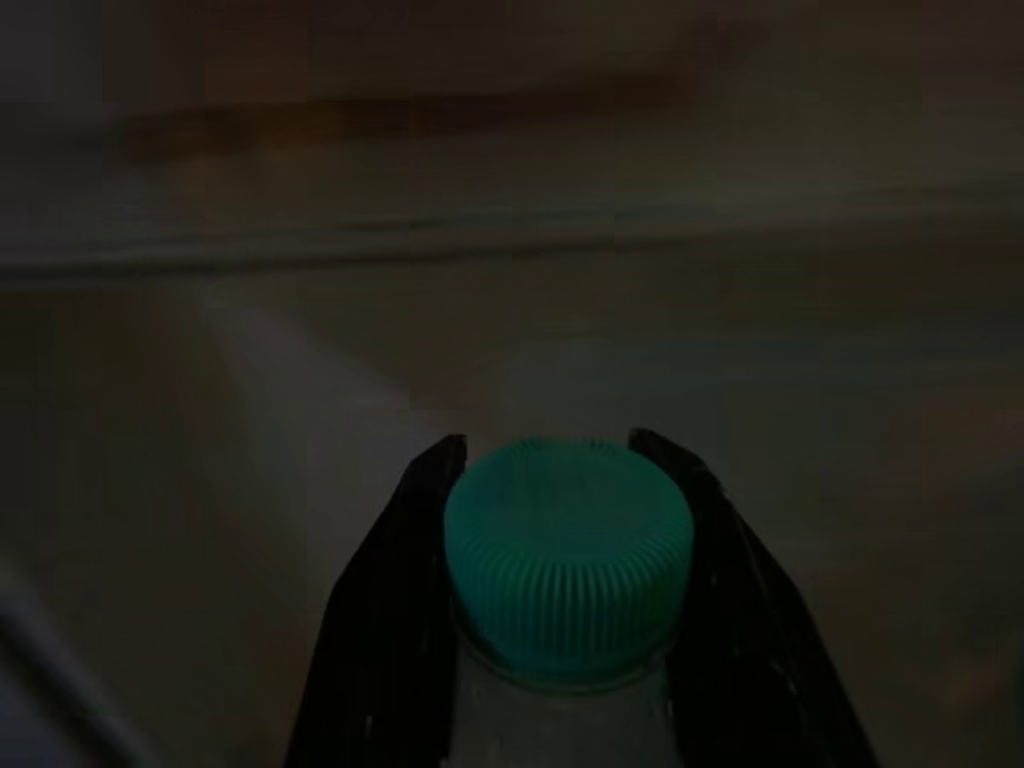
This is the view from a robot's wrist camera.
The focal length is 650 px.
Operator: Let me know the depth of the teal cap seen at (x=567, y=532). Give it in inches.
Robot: 2.6in.
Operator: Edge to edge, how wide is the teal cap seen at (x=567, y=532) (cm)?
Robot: 2.5cm.
